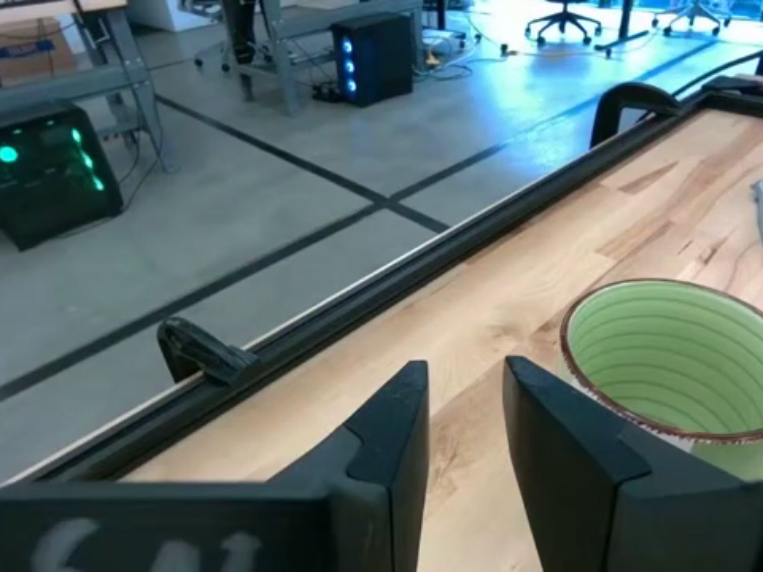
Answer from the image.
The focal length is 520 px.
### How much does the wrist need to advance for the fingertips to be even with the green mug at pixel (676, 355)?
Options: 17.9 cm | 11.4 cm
11.4 cm

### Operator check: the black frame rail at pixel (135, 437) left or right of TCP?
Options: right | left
left

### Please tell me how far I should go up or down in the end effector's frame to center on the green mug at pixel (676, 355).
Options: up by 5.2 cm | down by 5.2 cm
down by 5.2 cm

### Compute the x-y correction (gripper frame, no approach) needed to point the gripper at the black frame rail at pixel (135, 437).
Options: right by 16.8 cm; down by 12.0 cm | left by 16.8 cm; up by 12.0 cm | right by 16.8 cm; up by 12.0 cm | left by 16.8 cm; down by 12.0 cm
left by 16.8 cm; down by 12.0 cm

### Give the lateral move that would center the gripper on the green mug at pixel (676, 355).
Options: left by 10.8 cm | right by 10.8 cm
right by 10.8 cm

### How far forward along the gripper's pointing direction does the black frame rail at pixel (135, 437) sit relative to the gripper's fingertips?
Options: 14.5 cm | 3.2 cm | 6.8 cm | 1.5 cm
14.5 cm

